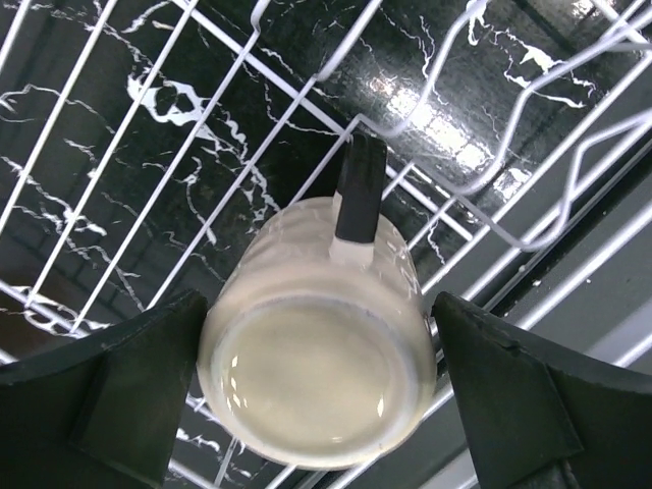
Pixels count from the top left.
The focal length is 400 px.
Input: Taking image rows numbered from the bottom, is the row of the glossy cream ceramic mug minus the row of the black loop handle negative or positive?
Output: Negative
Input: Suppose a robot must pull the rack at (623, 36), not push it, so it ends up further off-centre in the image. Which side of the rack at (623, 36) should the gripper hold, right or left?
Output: Right
